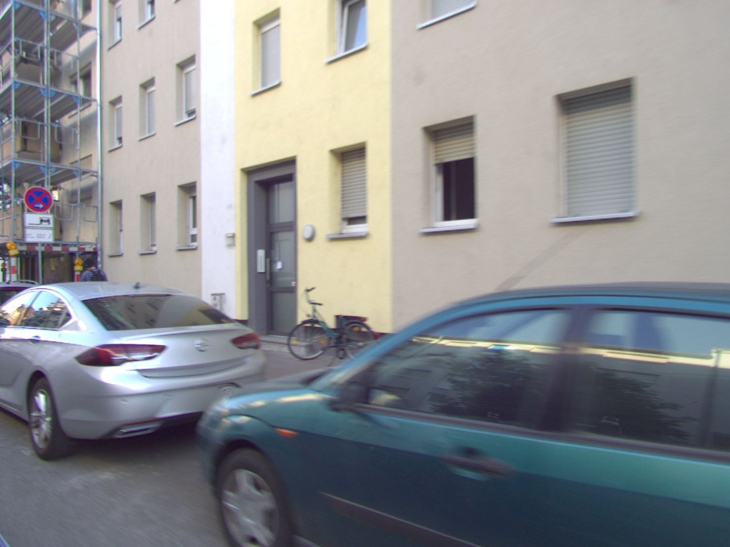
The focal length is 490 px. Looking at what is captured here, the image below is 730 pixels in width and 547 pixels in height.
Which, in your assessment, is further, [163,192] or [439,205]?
[163,192]

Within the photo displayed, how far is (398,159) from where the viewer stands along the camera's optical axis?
6997mm

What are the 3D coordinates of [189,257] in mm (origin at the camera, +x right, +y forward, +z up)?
(-3828, 10580, 342)

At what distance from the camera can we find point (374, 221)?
286 inches

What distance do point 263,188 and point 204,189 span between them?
1507mm

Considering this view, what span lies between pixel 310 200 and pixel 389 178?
1.63 meters

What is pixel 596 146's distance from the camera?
18.2 feet

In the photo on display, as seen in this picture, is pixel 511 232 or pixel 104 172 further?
pixel 104 172

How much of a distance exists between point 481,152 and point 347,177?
235cm

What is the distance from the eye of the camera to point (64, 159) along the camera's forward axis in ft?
51.8

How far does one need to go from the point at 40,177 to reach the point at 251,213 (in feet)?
29.3

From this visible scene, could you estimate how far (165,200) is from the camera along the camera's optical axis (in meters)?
11.2

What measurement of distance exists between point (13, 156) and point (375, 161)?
13.6 metres

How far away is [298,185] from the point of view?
27.3 ft

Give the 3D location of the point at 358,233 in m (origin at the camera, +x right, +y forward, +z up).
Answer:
(-0.11, 7.81, 0.62)

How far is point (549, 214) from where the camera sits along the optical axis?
5.68 m

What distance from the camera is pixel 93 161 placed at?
14293mm

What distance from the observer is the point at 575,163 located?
18.8 feet

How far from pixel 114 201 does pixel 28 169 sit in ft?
8.45

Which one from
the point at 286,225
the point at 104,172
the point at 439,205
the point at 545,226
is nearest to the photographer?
the point at 545,226

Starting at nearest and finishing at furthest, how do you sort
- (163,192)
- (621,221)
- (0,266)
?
(621,221)
(163,192)
(0,266)

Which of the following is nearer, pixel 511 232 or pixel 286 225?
pixel 511 232

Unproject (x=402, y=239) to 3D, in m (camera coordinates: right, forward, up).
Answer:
(0.53, 6.99, 0.47)
